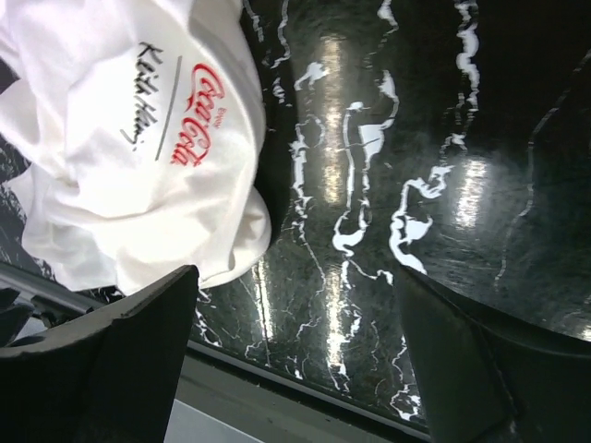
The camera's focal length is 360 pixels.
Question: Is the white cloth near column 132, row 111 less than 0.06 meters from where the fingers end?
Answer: no

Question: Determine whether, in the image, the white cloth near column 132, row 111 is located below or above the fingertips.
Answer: above

